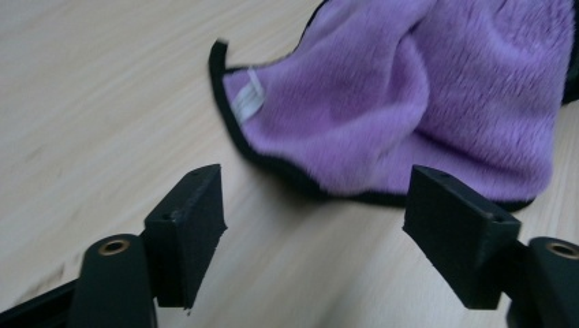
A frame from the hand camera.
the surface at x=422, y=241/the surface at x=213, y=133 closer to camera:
The surface at x=422, y=241.
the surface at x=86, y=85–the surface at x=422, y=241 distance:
24.4 cm.
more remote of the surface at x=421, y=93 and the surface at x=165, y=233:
The surface at x=421, y=93.
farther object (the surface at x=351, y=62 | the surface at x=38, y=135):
The surface at x=38, y=135.
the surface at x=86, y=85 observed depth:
21.8 cm.
